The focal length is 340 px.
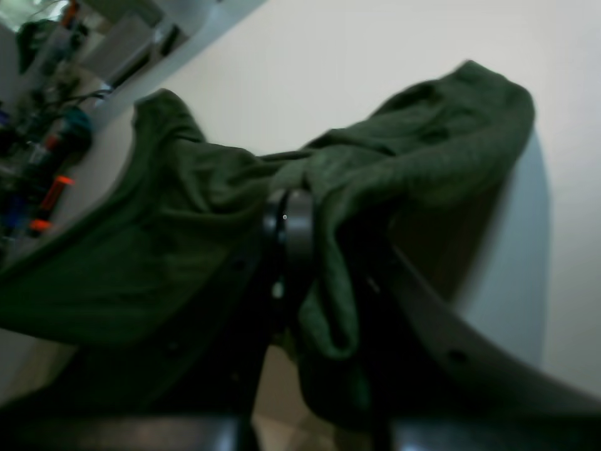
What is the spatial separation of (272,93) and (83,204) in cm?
40.4

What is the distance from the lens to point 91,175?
62.7 centimetres

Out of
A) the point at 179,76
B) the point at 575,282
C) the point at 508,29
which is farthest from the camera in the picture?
the point at 179,76

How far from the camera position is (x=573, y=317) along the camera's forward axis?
0.574 ft

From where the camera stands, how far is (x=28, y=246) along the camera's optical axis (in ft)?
2.209

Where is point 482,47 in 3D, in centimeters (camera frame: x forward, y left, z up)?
(26.5, -14.4, 14.1)

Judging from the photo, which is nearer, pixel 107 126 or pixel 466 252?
pixel 466 252

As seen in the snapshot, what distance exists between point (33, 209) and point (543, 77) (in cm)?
87.0

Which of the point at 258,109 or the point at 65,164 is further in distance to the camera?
the point at 65,164

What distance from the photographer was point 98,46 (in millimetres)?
709

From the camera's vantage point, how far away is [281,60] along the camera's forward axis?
0.416 meters

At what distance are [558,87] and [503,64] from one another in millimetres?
45

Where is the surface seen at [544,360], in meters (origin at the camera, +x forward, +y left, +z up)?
(0.176, -0.130, -0.072)

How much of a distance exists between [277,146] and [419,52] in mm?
161

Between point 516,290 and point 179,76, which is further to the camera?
point 179,76

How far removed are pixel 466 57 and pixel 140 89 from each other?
0.575 m

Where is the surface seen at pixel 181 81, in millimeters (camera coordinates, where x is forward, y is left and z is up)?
(554, 188, 229)

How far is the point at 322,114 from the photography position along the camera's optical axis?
0.342 m

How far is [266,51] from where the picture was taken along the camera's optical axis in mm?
444

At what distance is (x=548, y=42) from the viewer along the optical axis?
23.4 centimetres

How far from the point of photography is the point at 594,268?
17.7 centimetres

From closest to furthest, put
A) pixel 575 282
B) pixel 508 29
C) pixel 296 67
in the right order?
pixel 575 282, pixel 508 29, pixel 296 67

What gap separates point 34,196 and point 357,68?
749 mm
